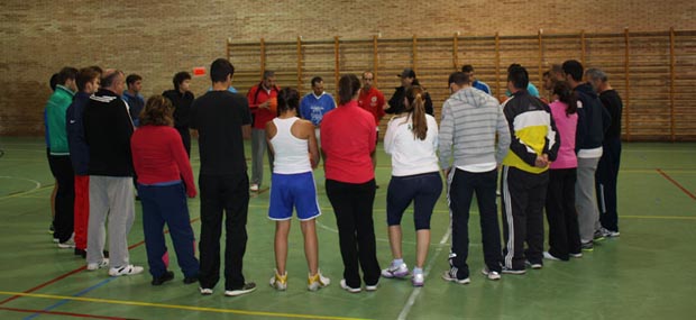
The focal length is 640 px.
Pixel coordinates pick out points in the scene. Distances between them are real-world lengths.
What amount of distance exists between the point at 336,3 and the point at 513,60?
17.4ft

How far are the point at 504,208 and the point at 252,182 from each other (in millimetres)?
5866

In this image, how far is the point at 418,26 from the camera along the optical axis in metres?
18.3

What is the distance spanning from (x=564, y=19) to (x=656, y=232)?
11.4 metres

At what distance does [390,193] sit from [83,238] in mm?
3406

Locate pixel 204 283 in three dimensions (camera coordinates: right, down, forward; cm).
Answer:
(-121, 105, 545)

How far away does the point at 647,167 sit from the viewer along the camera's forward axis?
41.2ft

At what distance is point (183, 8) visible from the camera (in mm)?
19609

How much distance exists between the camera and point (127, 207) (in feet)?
19.7

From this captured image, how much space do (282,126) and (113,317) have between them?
1.97 m

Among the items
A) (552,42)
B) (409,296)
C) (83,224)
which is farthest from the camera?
(552,42)

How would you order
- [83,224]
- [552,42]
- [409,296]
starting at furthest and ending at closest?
[552,42] → [83,224] → [409,296]

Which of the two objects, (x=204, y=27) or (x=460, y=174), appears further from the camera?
(x=204, y=27)

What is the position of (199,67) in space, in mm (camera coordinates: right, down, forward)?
(-4582, -2836, 19797)

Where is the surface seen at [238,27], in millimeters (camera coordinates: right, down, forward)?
(-3302, -3997, 19391)

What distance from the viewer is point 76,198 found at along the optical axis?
6555 millimetres

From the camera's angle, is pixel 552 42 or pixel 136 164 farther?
pixel 552 42

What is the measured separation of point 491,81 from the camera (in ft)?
59.3

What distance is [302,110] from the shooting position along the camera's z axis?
9547 millimetres

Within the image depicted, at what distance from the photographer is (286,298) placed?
5.35 metres

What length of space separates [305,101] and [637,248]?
16.2 ft

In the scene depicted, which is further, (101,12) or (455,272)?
(101,12)

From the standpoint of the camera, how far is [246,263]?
6.46 metres
